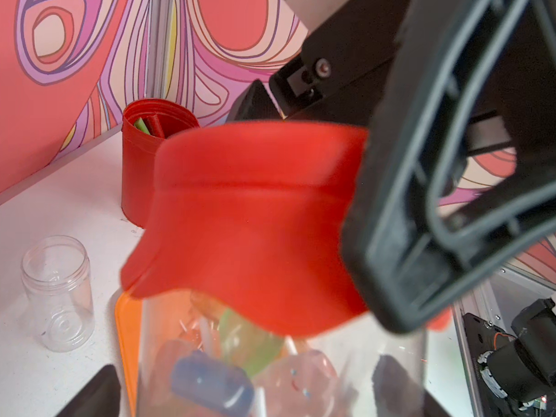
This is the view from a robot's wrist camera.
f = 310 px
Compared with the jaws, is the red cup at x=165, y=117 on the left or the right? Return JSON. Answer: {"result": "left"}
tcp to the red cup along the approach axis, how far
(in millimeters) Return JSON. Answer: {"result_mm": 414}
